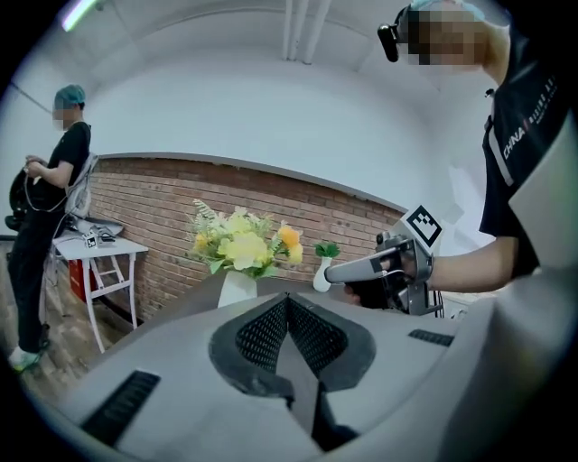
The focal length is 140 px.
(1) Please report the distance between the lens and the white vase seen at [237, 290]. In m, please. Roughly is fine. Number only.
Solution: 0.21
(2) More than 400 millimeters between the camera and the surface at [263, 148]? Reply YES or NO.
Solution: YES
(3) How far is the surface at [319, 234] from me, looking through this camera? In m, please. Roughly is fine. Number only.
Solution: 0.95
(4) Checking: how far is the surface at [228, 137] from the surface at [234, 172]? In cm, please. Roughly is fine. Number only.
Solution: 24
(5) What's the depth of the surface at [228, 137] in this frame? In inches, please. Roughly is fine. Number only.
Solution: 30
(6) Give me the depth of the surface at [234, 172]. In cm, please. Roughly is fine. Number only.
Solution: 89
